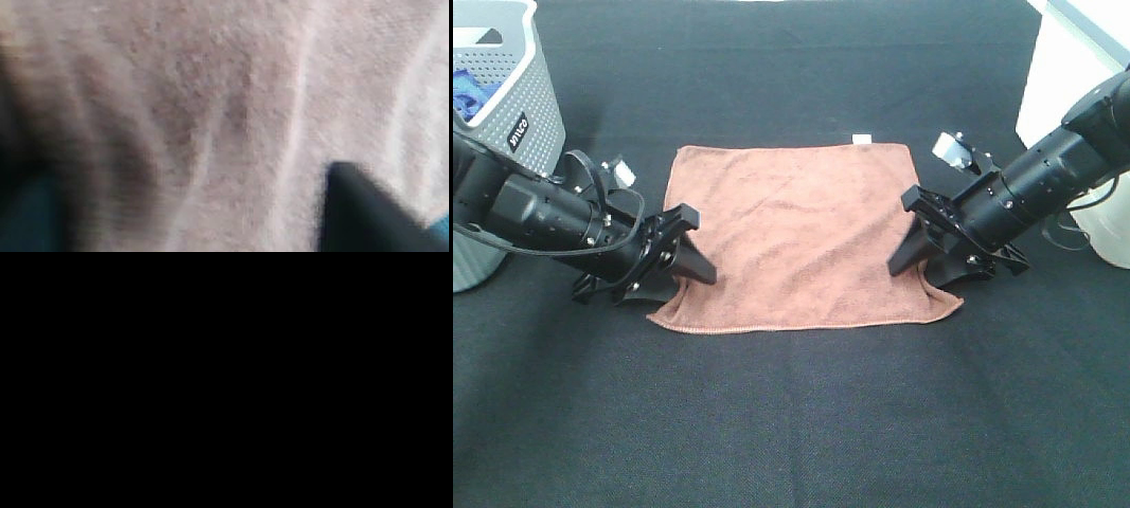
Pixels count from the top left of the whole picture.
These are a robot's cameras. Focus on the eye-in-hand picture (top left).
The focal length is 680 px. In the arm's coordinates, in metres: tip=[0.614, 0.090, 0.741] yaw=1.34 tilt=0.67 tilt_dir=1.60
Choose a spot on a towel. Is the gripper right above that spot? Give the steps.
Towel: at (270, 9)
Spot straight below the gripper: (142, 186)
Gap right in the picture ≈ 0.036 m
Gap up in the picture ≈ 0.031 m
Picture right, in the arm's axes = (cos(yaw), sin(yaw)) = (cos(1.34), sin(1.34)) = (0.229, 0.973)
Picture up, in the arm's axes = (-sin(yaw), cos(yaw)) = (-0.973, 0.229)
Move = gap right × picture right + gap up × picture up = 0.036 × (0.229, 0.973) + 0.031 × (-0.973, 0.229) = (-0.022, 0.042) m
Goal = tip + move = (0.614, 0.090) + (-0.022, 0.042) = (0.592, 0.132) m
Distance to move = √((-0.022)² + 0.042²) = 0.047 m
Lined up (within 0.02 m)? 0.047 ≥ 0.02, so no
